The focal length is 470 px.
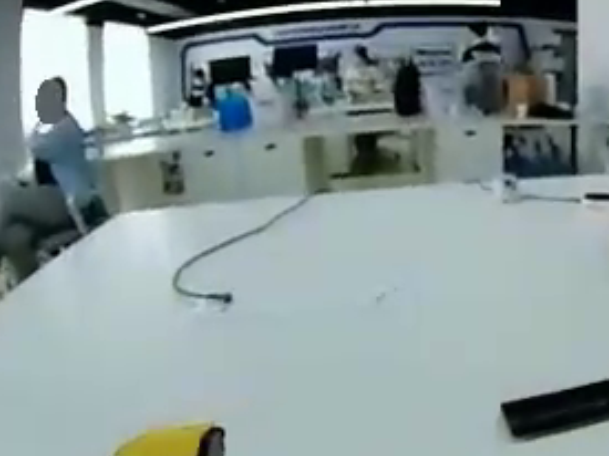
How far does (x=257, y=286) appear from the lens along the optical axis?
26.21 inches

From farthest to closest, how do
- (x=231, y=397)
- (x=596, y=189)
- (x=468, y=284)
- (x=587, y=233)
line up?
(x=596, y=189) > (x=587, y=233) > (x=468, y=284) > (x=231, y=397)

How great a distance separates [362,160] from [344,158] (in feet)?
0.49

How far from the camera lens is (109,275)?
78.3 centimetres

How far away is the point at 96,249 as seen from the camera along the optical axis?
3.087 feet

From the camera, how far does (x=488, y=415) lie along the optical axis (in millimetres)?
336

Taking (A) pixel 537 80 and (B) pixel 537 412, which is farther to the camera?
(A) pixel 537 80

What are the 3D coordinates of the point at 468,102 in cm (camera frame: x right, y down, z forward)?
(109.3, -86.1, 297.6)

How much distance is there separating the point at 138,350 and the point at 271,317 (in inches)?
6.83

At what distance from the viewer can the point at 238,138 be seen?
271.6 cm

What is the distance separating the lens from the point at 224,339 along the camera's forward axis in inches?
20.87

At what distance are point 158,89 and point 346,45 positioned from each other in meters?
2.13

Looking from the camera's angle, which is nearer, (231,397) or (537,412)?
(537,412)

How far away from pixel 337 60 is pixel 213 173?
7.003ft

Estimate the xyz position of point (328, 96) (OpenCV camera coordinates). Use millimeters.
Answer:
(167, -1064, 3755)

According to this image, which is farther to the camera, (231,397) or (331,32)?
(331,32)

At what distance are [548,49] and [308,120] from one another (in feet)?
9.73

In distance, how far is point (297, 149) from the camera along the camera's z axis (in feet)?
8.65

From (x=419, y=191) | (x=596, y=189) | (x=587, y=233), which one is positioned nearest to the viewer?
(x=587, y=233)

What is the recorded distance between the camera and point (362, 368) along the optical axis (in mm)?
439

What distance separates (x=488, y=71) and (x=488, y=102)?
0.722 feet

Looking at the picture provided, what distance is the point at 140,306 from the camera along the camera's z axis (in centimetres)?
64.8

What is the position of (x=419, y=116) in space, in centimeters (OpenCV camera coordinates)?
(76.9, -76.5, 307.1)
